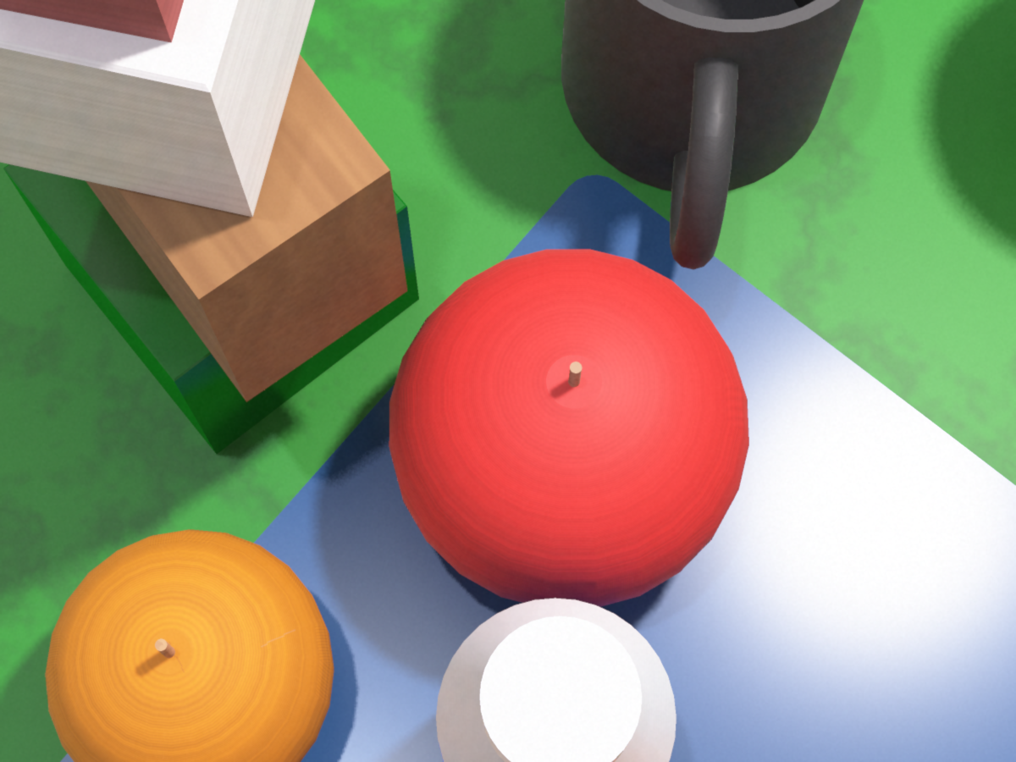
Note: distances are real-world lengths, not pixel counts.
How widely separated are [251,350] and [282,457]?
0.09 m

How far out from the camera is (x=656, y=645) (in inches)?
18.28

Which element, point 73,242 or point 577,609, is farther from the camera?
point 73,242

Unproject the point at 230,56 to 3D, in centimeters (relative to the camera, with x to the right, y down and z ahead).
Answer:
(-4.5, -5.3, 31.0)

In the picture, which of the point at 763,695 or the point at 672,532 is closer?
the point at 672,532

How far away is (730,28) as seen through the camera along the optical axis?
0.41 metres

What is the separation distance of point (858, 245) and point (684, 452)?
11.3 centimetres

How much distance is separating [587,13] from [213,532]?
0.482 ft

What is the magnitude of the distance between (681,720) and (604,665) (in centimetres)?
10.9

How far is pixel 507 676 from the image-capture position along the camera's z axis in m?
0.36

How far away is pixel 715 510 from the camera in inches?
16.57

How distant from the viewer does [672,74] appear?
17.14 inches

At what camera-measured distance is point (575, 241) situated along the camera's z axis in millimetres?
494

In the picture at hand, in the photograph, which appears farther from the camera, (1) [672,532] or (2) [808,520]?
(2) [808,520]

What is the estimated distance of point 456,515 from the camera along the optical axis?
0.41 meters

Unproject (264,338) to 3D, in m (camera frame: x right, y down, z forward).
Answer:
(-0.049, -0.009, 0.389)

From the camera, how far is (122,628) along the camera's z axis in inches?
16.03
